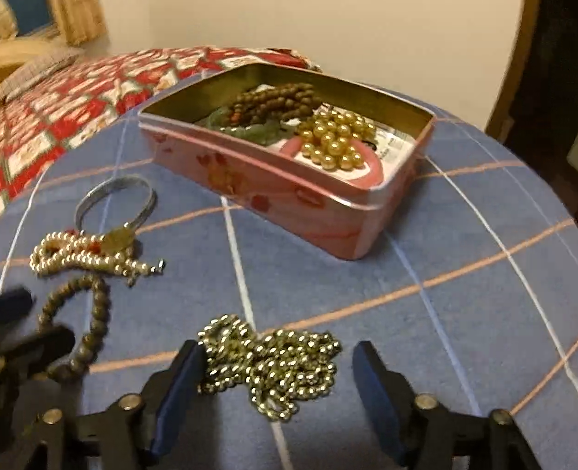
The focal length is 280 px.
**Is the point at (437, 209) nearer to the camera than the point at (153, 51), or the other way round? Tell me briefly.**
The point at (437, 209), it seems.

**The point at (167, 131) or the point at (177, 362), farther from camera? Tell me briefly.**
the point at (167, 131)

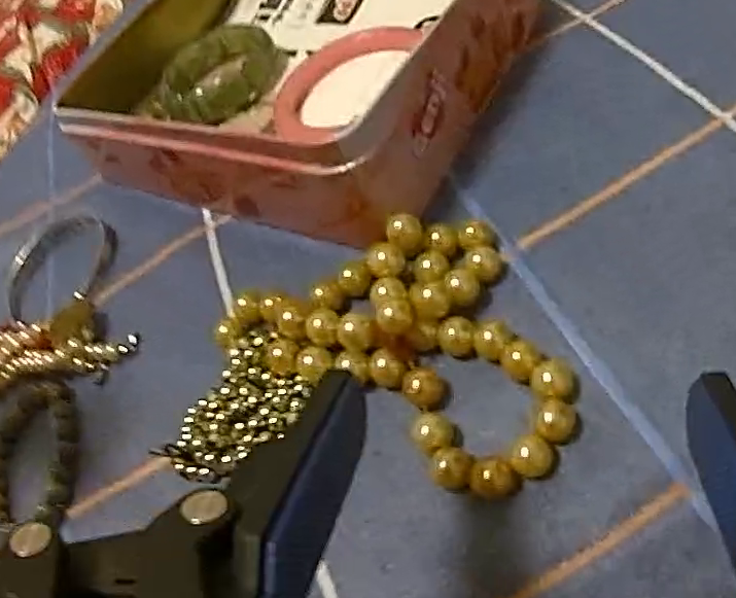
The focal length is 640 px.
**Is the point at (710, 220) nearer to the camera than the point at (582, 4), or the other way round? Tell me briefly.**
The point at (710, 220), it seems.

**The point at (285, 217) or the point at (627, 540), farther from camera? Tell me briefly.**
the point at (285, 217)

